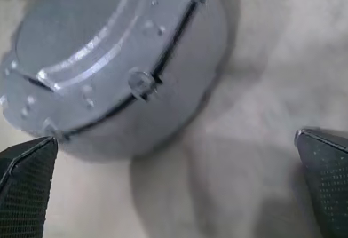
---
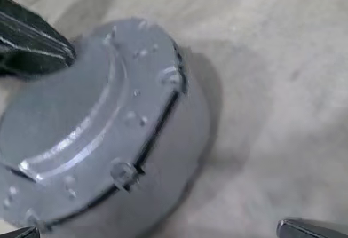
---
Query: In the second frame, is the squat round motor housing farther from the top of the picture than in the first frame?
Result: yes
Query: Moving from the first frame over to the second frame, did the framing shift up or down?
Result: up
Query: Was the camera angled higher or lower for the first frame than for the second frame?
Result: lower
